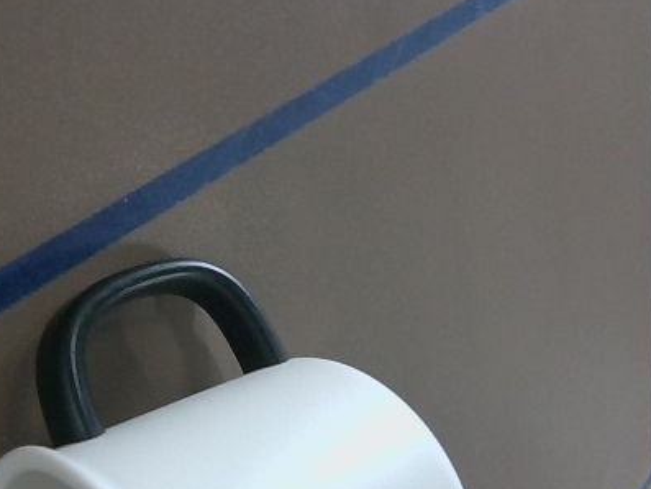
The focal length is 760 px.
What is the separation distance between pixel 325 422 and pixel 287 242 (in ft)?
0.267

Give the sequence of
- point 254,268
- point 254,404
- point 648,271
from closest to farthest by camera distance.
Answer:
point 254,404 → point 254,268 → point 648,271

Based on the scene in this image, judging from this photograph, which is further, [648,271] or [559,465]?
[648,271]

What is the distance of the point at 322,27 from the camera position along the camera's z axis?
230 millimetres

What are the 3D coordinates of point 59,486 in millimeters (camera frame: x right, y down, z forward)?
(-55, 50, 154)

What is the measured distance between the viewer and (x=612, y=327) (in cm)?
44.4

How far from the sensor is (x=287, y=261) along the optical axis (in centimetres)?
23.8

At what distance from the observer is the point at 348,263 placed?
0.261 meters

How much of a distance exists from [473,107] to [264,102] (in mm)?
109

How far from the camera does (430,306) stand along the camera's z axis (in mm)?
303

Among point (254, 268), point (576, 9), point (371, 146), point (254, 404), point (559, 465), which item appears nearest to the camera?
point (254, 404)

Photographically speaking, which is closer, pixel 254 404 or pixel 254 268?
pixel 254 404

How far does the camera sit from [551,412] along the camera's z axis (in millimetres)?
407

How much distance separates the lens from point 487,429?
359 millimetres

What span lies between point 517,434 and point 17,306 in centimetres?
27.7

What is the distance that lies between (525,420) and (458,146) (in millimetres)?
163

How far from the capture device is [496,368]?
35.3cm

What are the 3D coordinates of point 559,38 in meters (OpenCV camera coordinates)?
(0.102, -0.090, 0.336)

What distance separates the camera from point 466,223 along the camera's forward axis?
31.0cm

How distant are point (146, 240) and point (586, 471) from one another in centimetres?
35.6

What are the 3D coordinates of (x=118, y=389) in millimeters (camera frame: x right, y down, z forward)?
(-55, 39, 200)

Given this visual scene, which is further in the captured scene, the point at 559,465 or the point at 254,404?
the point at 559,465

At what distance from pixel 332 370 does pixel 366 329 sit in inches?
3.48
